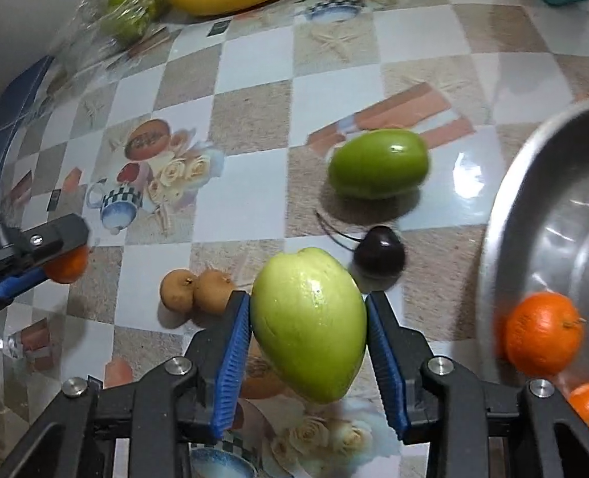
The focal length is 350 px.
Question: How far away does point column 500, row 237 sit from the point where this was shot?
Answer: About 13.6 centimeters

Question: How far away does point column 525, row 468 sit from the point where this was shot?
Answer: About 5.1 centimeters

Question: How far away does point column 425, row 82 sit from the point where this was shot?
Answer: About 20.2 centimeters

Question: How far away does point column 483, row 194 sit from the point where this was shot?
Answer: About 17.3 centimeters

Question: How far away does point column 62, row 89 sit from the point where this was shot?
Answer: About 37.0 centimeters

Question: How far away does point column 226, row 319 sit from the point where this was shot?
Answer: About 10.4 centimeters

